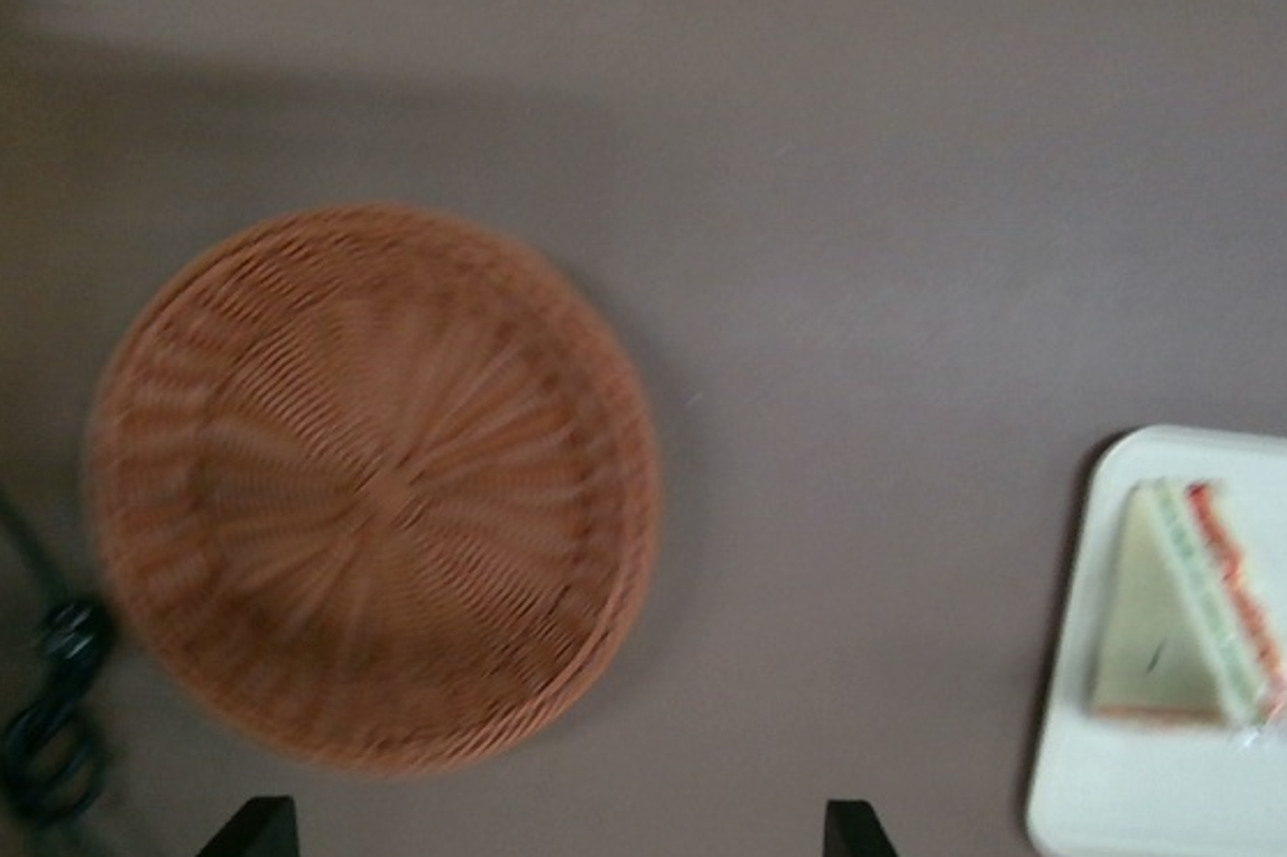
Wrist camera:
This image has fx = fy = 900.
Suppose a robot must pull the sandwich, not push it, so it lines up with the image centre. Which side of the sandwich should the gripper hold, right or left?
left
If a hand at the photo's centre retreats from the sandwich, does it go left or right?
left
If the hand sits mid-frame, which side of it, right or left, has more room to spare because of the round reddish-brown basket at (373, 488)?
right
